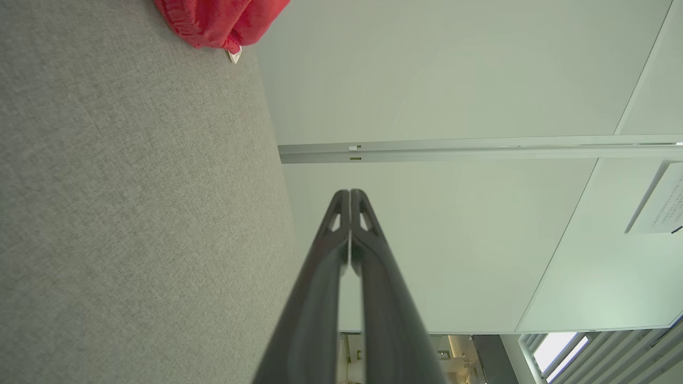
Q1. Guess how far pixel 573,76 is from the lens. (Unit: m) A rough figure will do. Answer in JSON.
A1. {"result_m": 0.56}

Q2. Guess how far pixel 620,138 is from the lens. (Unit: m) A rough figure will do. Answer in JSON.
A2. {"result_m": 0.63}

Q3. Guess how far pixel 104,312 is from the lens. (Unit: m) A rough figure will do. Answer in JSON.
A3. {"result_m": 0.13}

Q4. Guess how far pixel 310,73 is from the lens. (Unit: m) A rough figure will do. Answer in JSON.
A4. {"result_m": 0.64}

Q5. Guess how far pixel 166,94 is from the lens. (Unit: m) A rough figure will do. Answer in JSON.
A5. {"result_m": 0.18}

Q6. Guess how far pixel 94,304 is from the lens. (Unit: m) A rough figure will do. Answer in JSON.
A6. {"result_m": 0.13}

